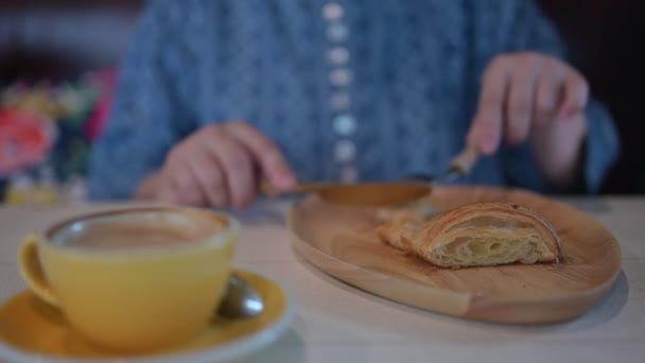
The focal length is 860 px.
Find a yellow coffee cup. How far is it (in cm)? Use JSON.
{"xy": [134, 273], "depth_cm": 48.5}
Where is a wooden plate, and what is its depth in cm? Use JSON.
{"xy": [464, 286], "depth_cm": 61.1}
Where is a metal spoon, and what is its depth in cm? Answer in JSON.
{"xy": [240, 299], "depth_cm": 55.1}
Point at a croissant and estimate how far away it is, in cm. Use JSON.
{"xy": [478, 236], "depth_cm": 64.3}
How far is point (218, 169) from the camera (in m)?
0.891
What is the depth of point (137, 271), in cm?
48.5
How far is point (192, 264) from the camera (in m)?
0.496
